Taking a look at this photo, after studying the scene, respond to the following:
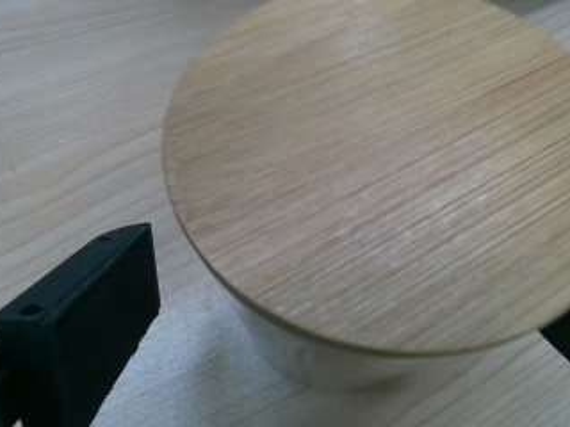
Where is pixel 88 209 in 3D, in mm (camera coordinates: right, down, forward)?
(-85, -2, 170)

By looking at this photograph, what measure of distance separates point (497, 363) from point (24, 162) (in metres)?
0.22

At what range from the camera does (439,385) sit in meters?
0.14

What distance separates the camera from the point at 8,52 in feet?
0.70

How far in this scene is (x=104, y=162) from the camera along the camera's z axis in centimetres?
18.1

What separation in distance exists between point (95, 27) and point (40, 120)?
2.79 inches

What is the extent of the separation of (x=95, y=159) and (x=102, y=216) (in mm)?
31

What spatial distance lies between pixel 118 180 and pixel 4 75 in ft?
0.32

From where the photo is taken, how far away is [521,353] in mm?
140

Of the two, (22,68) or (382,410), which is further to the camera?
(22,68)

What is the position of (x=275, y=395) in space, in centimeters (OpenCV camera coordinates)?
(-0.3, 6.5, 13.7)

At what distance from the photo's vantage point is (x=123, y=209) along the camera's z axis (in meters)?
0.17

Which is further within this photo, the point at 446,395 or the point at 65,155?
the point at 65,155

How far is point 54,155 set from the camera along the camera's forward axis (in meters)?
0.18

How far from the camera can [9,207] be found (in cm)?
16.9

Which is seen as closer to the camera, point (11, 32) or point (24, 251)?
point (24, 251)

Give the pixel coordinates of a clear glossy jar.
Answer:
(335, 365)

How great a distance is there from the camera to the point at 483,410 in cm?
13.1
